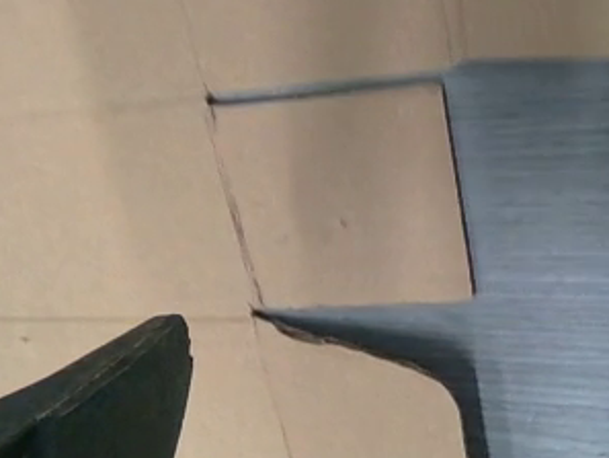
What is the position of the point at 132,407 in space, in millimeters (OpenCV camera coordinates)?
(-26, 27, 125)

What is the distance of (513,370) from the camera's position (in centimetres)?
19.6

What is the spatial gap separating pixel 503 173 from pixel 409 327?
0.049 meters

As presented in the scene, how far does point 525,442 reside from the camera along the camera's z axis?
204mm

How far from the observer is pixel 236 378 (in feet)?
0.758

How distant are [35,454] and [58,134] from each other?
137mm

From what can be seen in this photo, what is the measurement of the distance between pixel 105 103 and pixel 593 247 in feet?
0.407

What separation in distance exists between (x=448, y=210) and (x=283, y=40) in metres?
0.054

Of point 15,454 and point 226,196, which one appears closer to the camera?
point 15,454

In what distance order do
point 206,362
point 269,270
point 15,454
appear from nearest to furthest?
point 15,454
point 269,270
point 206,362

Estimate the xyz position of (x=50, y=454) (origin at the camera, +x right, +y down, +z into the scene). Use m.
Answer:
(-0.029, 0.026, 0.099)

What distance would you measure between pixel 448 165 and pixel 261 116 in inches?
1.81

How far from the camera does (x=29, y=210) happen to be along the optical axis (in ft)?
0.767

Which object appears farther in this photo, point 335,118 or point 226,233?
point 226,233

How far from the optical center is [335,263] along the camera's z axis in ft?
0.665

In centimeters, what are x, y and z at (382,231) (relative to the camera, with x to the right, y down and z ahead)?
(1.9, 0.0, 19.3)

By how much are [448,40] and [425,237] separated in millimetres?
47

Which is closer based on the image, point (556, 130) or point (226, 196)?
point (556, 130)

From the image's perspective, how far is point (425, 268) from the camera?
7.59 inches

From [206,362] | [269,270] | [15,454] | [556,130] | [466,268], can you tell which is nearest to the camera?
[15,454]

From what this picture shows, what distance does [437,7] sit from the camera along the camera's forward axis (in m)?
0.167

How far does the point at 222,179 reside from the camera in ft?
0.673

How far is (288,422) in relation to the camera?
23.1cm
